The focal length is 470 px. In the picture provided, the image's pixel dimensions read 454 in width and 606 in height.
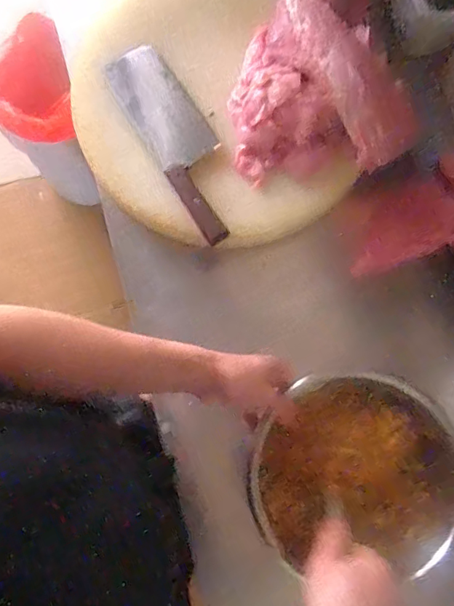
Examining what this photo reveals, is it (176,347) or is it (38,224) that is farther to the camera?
(38,224)

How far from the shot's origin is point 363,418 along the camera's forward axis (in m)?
0.535

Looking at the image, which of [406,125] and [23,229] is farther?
[23,229]

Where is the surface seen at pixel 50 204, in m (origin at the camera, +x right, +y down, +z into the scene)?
(-0.534, -0.298, 1.399)

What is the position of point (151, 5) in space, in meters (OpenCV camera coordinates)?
(-0.107, -0.418, 0.666)

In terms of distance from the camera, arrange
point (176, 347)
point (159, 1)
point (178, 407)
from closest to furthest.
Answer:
point (176, 347) < point (178, 407) < point (159, 1)

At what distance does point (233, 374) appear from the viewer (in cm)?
46.3

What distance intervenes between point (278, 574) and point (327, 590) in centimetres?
16.9

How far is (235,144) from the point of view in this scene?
24.09 inches

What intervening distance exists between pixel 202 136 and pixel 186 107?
0.050 metres

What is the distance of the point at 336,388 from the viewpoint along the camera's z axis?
21.00 inches

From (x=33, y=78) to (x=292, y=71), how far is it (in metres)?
0.822

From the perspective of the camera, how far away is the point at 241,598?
1.757 ft

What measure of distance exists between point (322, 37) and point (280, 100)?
8.5cm

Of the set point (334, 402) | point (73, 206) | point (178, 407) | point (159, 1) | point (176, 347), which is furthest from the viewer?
point (73, 206)

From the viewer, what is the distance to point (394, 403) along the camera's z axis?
1.750 ft

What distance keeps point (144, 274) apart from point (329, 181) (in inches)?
10.76

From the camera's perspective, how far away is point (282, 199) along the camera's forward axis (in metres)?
0.632

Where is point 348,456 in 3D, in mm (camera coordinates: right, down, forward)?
(137, 173, 535)

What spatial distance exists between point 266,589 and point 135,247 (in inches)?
18.01

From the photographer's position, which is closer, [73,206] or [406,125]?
[406,125]

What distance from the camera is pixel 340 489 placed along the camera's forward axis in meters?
0.546

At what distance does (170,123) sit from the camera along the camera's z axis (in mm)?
627
